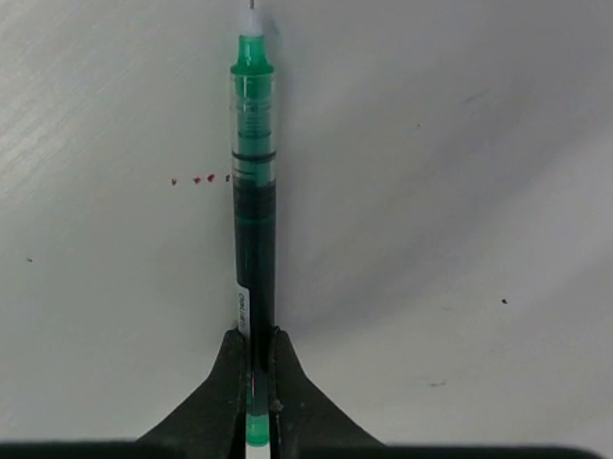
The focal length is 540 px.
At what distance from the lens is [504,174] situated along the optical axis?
14.9 centimetres

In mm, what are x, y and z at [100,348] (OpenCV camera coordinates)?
(-55, 32, 140)

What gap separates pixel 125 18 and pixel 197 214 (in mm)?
45

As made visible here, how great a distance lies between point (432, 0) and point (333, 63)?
0.024 meters

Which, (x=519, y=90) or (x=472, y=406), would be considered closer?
(x=519, y=90)

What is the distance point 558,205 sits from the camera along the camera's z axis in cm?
15.9

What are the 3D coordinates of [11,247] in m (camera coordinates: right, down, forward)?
(-0.068, 0.004, 0.120)

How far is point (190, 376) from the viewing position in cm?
15.3

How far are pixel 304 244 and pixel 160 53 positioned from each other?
0.192 feet

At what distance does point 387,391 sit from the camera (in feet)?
0.585

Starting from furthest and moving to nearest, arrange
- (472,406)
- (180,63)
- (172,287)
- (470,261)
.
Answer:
(472,406), (470,261), (172,287), (180,63)

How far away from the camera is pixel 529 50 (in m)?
0.134

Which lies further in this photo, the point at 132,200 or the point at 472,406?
the point at 472,406

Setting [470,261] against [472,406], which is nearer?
[470,261]

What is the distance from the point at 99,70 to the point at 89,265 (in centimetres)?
4.6

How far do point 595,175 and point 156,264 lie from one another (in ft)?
0.402

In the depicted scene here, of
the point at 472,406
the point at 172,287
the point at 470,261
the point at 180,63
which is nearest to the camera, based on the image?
the point at 180,63

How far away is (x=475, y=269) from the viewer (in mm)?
162

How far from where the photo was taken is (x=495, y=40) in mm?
130

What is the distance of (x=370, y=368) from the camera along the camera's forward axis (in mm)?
171

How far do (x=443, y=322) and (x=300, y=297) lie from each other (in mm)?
49

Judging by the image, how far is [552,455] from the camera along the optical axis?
35 millimetres

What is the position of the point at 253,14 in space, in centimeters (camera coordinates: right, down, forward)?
(-1.1, -4.3, 11.3)
